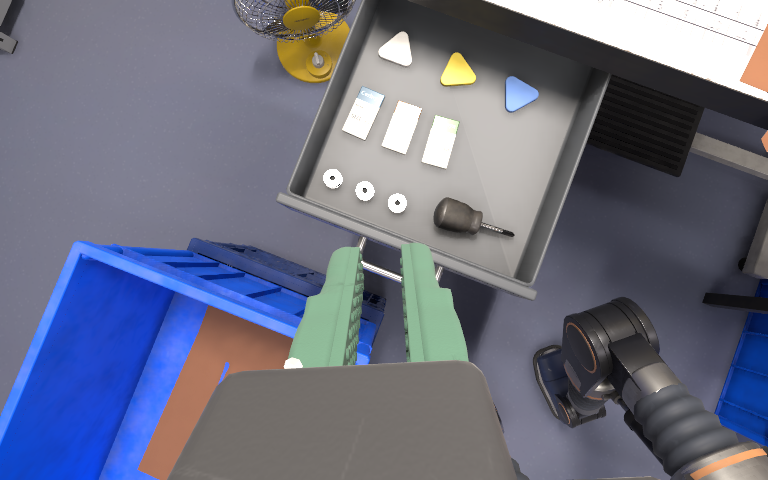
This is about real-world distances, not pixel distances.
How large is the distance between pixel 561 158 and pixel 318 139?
0.277 m

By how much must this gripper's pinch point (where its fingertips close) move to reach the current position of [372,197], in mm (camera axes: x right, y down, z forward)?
(-13, -59, 327)

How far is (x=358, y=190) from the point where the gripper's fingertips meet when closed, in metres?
0.326

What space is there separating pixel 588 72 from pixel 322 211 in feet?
1.153

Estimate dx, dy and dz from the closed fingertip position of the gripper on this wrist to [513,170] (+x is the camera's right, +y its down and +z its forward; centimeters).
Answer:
(15.1, -9.0, 32.5)

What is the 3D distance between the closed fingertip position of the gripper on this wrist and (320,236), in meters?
0.990

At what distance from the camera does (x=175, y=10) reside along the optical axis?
3.896 feet

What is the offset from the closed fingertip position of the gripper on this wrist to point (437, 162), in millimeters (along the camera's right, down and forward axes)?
(63, -99, 321)

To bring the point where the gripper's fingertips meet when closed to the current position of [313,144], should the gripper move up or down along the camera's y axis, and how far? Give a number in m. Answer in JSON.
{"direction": "up", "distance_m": 0.114}

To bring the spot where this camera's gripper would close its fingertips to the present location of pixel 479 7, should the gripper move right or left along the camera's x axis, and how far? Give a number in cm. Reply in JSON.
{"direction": "right", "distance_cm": 9.3}

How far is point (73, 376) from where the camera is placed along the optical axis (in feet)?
1.980

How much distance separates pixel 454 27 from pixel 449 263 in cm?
28.7

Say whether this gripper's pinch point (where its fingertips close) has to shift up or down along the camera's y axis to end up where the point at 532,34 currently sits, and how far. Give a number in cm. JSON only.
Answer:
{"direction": "up", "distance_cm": 21.3}

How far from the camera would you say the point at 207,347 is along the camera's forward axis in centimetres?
79.6

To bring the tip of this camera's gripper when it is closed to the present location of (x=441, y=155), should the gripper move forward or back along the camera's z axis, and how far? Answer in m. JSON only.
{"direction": "forward", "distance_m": 0.322}

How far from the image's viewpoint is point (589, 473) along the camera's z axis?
1094mm

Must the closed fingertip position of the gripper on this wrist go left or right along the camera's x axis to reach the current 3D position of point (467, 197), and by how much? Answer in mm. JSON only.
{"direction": "right", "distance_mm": 98}

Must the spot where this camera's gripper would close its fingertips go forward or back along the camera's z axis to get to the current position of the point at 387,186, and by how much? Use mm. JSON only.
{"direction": "forward", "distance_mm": 327}

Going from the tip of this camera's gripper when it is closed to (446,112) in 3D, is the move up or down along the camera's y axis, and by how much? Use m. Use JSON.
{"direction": "up", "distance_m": 0.159}

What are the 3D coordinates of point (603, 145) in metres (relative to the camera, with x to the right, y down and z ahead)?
(0.517, -0.223, 1.000)
